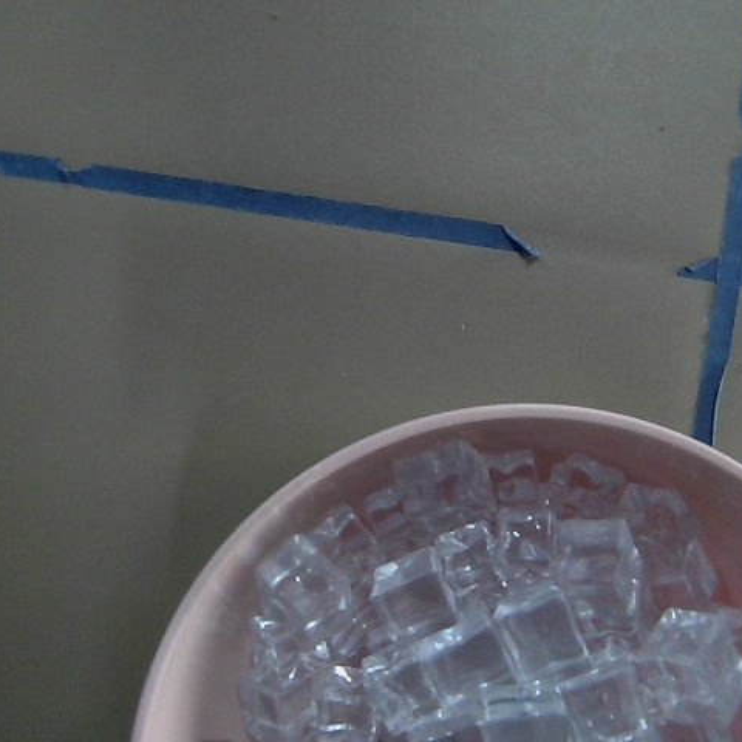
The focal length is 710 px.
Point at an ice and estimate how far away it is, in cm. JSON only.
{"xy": [534, 617], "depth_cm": 21.1}
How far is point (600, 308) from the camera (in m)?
0.280
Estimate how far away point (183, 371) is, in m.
0.282
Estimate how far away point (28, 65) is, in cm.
28.8
